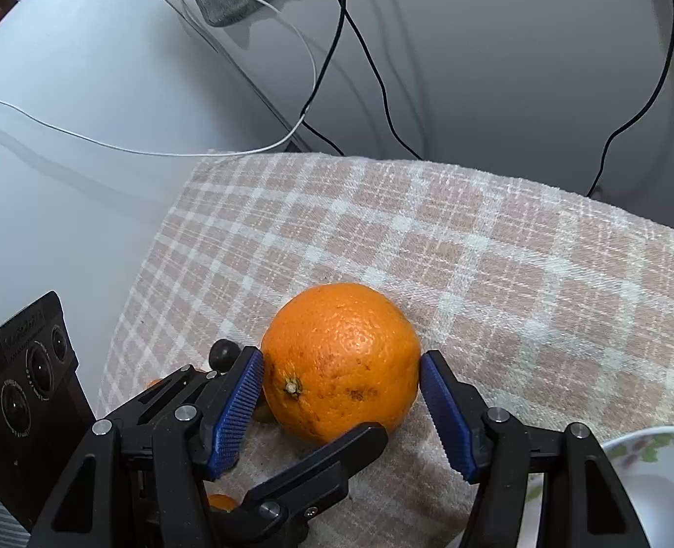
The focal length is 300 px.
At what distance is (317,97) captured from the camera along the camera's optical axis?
0.37 meters

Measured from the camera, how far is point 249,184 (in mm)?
274

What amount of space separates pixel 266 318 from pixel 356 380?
117mm

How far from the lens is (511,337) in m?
0.13

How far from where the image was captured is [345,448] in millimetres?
85

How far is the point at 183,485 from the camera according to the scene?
46mm

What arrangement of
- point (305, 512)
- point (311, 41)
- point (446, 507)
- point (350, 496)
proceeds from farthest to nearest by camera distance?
1. point (311, 41)
2. point (350, 496)
3. point (446, 507)
4. point (305, 512)

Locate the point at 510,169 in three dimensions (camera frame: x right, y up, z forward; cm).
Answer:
(21.9, 13.2, 32.1)

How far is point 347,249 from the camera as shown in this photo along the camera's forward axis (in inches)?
7.65

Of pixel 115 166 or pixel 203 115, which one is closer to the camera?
pixel 115 166

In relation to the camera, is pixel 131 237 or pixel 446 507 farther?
pixel 131 237

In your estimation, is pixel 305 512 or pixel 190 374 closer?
pixel 305 512

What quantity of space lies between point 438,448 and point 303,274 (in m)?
0.14

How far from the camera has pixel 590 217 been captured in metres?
0.13

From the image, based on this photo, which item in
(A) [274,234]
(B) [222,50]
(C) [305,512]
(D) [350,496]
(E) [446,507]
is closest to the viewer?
(C) [305,512]

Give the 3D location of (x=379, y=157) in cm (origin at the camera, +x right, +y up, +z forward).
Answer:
(6.7, 18.2, 44.8)

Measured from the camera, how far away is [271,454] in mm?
166

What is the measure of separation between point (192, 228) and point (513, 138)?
1.214 feet

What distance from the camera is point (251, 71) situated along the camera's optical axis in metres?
0.36

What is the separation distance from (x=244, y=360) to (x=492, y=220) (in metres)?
0.15

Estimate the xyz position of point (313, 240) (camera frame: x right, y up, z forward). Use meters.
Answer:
(-0.016, 0.023, 0.208)

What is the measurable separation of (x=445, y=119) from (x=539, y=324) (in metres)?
0.28

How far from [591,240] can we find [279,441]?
220 mm
